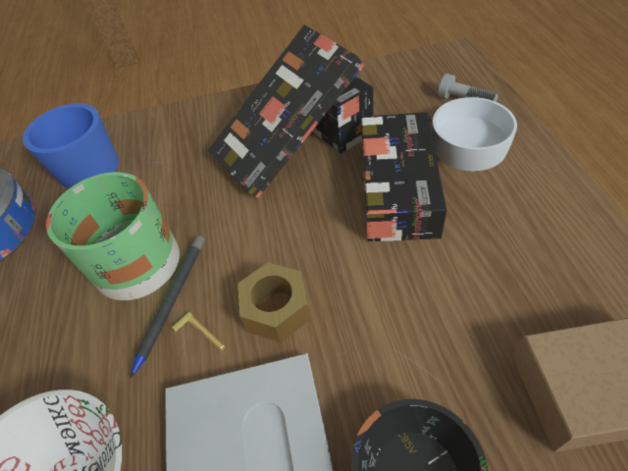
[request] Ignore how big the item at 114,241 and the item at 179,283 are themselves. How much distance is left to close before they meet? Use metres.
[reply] 0.005 m
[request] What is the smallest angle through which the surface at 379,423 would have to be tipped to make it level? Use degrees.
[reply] 71°
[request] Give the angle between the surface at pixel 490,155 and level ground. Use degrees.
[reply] 87°
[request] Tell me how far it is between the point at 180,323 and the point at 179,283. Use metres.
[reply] 0.028 m
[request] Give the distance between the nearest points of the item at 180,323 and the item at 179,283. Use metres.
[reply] 0.005 m
